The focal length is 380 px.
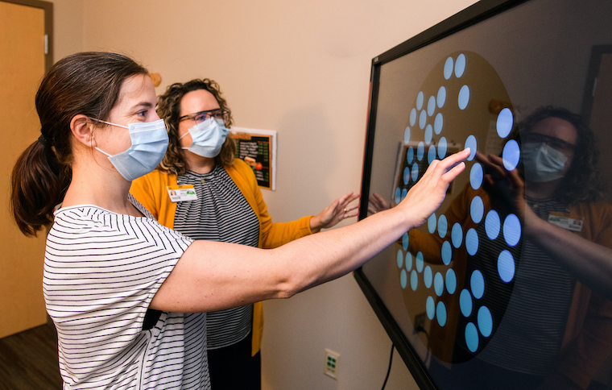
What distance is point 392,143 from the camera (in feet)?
3.90

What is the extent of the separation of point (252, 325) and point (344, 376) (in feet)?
1.79

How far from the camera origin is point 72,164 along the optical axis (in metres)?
0.95

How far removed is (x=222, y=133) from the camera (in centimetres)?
156

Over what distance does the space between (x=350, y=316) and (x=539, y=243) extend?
136cm

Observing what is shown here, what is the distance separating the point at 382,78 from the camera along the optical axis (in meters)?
1.30

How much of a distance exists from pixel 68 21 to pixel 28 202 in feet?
8.99

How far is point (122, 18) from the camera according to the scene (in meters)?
2.77

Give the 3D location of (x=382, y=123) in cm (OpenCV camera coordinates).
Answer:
(26, -24, 129)

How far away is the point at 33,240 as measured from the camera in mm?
3062

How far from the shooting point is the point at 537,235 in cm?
55

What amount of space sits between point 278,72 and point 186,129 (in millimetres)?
615

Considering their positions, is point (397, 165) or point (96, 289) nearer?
point (96, 289)

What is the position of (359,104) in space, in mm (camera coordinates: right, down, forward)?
(232, -392, 1636)

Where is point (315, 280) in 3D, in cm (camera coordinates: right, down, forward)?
(2, 18, 79)

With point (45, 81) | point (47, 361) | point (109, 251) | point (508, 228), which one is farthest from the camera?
point (47, 361)

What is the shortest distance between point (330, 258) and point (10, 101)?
127 inches

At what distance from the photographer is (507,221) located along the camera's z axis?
24.5 inches

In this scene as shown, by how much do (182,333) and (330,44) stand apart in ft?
4.32

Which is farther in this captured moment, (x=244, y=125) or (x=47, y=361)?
(x=47, y=361)

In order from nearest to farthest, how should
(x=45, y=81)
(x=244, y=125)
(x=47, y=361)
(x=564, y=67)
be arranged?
(x=564, y=67) < (x=45, y=81) < (x=244, y=125) < (x=47, y=361)

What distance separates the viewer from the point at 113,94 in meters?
0.90

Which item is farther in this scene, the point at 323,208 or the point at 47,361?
the point at 47,361
